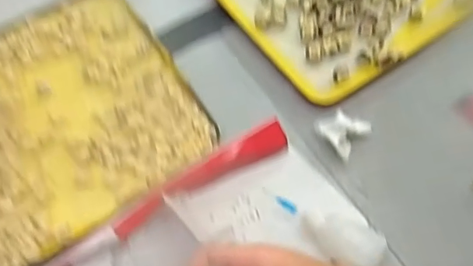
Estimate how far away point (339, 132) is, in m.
0.416
